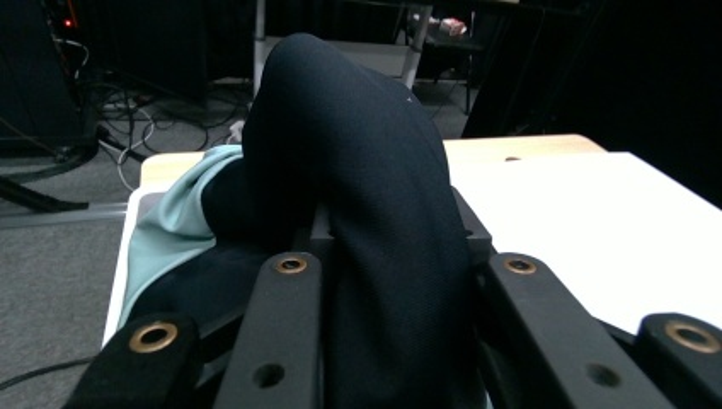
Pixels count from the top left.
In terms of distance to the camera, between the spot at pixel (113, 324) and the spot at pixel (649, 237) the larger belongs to the spot at pixel (649, 237).
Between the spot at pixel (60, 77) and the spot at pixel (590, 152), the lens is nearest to the spot at pixel (590, 152).
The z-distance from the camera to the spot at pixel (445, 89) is 2.60 m.
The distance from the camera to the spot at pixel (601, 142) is 1.38 m.
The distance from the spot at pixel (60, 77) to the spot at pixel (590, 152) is 1.54 m.
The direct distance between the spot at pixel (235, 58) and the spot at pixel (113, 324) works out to 2.08 m.
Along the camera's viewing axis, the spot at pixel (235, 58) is 2.00 m out.
